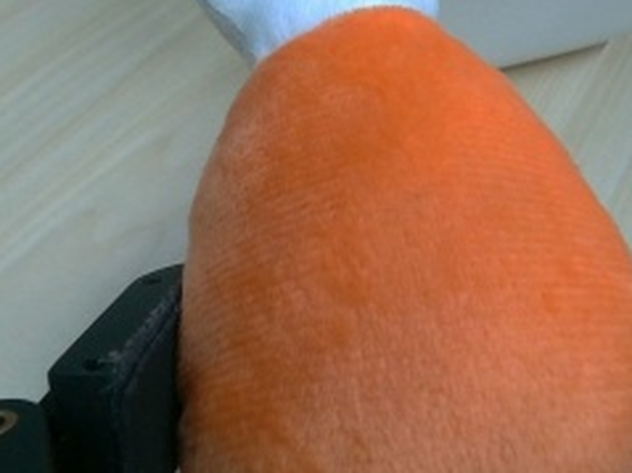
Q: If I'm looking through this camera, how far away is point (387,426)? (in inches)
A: 2 inches.
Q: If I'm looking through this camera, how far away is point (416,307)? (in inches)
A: 2 inches.
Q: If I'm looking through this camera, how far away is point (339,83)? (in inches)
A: 3 inches.
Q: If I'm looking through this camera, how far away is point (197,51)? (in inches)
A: 9 inches.
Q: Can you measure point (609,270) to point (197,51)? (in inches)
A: 8 inches.
